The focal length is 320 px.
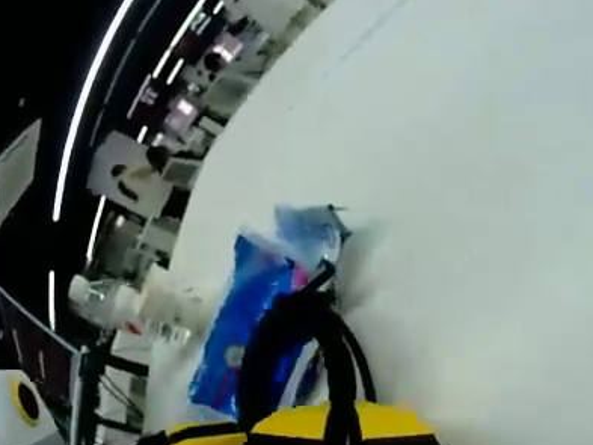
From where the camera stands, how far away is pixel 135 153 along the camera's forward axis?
4473 mm

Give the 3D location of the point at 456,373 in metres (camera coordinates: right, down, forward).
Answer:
(0.062, 0.059, 0.103)

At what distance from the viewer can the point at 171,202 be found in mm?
3252

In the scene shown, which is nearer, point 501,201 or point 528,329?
point 528,329

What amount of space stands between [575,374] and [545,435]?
2.3 centimetres

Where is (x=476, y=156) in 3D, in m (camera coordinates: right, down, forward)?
(0.092, -0.037, 0.145)

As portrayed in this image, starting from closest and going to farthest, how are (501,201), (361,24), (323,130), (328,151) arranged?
(501,201)
(328,151)
(323,130)
(361,24)

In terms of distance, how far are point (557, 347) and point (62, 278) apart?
6.258 meters

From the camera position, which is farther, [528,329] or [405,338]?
[405,338]

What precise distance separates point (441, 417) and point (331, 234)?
118 millimetres

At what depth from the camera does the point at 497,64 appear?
157 millimetres

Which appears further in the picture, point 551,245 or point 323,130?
point 323,130

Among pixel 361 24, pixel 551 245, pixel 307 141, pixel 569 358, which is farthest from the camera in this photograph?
pixel 361 24

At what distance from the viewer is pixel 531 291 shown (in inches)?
3.64

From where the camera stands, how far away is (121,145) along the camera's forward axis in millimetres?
4398

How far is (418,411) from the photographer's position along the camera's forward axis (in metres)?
0.108

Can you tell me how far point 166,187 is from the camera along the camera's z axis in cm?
313.3

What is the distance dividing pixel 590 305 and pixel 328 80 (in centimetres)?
40.8

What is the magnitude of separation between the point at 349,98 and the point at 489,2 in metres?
0.177

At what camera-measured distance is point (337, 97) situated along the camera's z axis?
347mm

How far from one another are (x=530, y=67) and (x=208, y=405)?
30.5 cm

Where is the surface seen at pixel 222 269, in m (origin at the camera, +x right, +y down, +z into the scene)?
(-0.095, 0.058, 0.396)

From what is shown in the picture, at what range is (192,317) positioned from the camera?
34.9 centimetres
